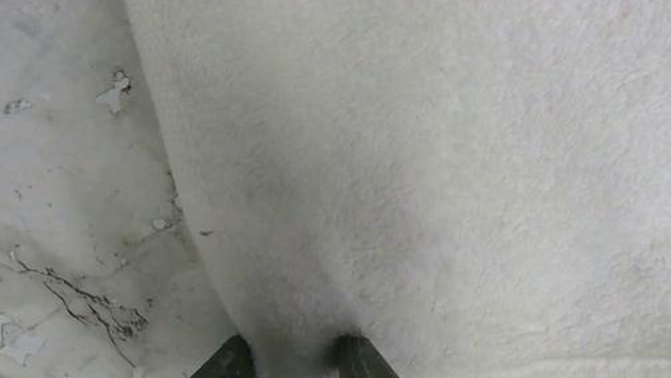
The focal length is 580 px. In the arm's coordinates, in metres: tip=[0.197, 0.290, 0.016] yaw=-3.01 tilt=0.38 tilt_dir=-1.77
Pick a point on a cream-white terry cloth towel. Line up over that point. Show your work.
Cream-white terry cloth towel: pixel (522, 150)
Where the gripper would land: (297, 341)
Error right in the image ≈ 0.052 m
Error up in the image ≈ 0.050 m
Image right, in the arm's axes = (cos(yaw), sin(yaw)) = (cos(-3.01), sin(-3.01)) = (-0.991, -0.131)
Image up, in the arm's axes = (-sin(yaw), cos(yaw)) = (0.131, -0.991)
Move = error right * image right + error up * image up = 0.052 * (-0.991, -0.131) + 0.050 * (0.131, -0.991) = (-0.045, -0.056) m
New position = tip + move = (0.197, 0.290) + (-0.045, -0.056) = (0.152, 0.234) m
Distance to move = sqrt((-0.045)^2 + (-0.056)^2) = 0.072 m
Already lined up (within 0.02 m)? 0.072 >= 0.02, so no
